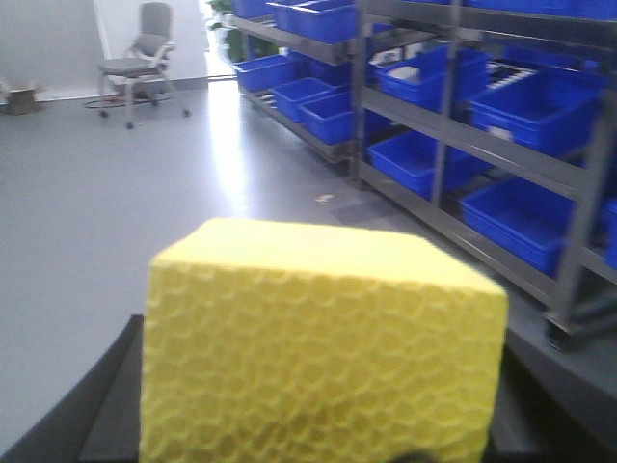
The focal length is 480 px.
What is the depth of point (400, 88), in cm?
204.8
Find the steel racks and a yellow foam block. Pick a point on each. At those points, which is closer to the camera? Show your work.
Steel racks: pixel (443, 164), depth ≈ 188.5 cm
Yellow foam block: pixel (323, 329), depth ≈ 7.5 cm
Depths: 7.5 < 188.5
Closer to the camera: yellow foam block
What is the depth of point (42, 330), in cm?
162.3
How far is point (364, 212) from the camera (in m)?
2.31
